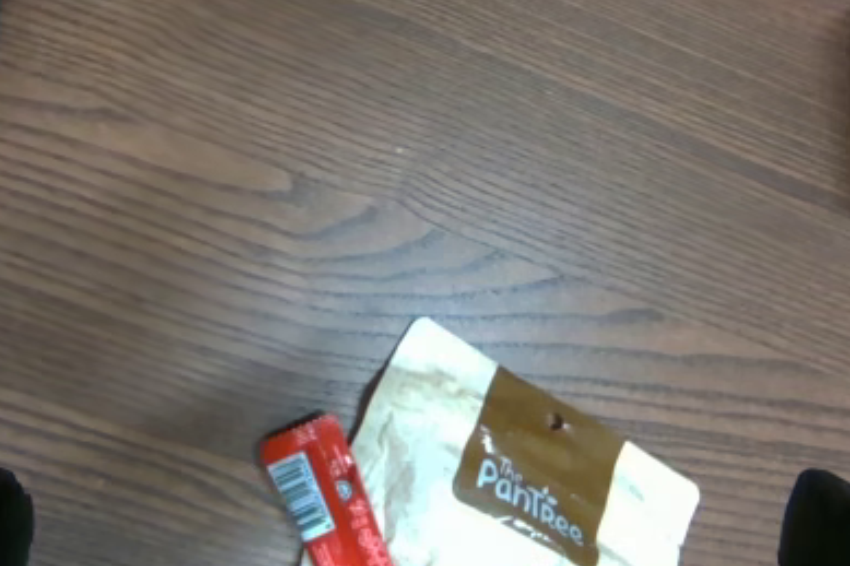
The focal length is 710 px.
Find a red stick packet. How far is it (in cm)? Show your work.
Pixel: (307, 455)
Opposite edges: (313, 559), (378, 529)
Apparent span = sqrt((378 - 313)^2 + (559 - 529)^2) = 72 px
True span: about 2.8 cm
Depth = focal length * true span / apparent span = 710 * 2.8 / 72 = 27.6 cm
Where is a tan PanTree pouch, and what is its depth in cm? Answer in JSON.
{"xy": [534, 516], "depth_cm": 28.7}
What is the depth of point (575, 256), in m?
0.333
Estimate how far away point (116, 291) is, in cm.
28.9
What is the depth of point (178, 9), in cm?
30.9
